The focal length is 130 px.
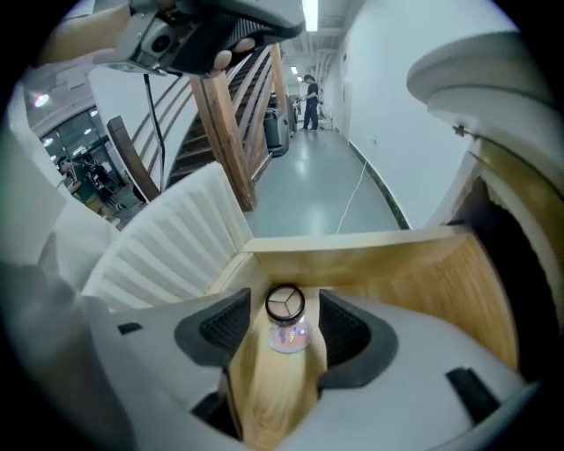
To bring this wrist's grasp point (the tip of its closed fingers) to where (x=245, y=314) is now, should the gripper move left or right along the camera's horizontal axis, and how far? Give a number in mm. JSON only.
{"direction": "left", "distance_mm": 25}

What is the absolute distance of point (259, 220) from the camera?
1.072 metres

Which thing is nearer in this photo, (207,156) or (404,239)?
(404,239)

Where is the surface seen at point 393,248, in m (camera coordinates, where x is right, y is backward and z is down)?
(0.100, -0.102, 0.021)

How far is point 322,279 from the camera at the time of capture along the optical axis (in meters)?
0.149

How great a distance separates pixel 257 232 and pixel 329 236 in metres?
0.910

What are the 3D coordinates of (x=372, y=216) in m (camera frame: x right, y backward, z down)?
(0.700, -0.957, -0.077)

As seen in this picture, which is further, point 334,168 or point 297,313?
point 334,168

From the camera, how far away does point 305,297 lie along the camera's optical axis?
0.158 metres

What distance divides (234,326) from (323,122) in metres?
4.540

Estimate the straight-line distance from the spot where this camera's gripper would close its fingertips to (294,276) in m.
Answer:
0.044

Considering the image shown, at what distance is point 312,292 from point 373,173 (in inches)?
63.67

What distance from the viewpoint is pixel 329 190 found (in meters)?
1.238

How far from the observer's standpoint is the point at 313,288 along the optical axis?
6.43 inches

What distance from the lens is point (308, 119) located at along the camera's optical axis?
3010mm

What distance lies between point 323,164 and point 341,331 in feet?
6.200

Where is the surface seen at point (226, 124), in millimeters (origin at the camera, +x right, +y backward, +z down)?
(-364, -680, -636)

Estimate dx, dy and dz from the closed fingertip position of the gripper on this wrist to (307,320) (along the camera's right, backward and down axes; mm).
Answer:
(35, -33, 60)

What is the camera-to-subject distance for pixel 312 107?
2.754 meters

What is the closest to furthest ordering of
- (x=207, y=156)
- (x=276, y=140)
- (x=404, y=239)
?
(x=404, y=239) → (x=207, y=156) → (x=276, y=140)

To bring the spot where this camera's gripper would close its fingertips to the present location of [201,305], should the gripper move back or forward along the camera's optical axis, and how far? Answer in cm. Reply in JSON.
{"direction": "back", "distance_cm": 4.0}

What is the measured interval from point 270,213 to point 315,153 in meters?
1.471

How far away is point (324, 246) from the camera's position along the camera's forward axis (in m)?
0.109

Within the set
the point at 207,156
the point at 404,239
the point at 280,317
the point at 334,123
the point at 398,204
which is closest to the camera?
the point at 404,239

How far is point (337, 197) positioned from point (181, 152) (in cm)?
214.7

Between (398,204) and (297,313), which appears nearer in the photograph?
(297,313)

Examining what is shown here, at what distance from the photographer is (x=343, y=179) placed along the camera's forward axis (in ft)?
4.446
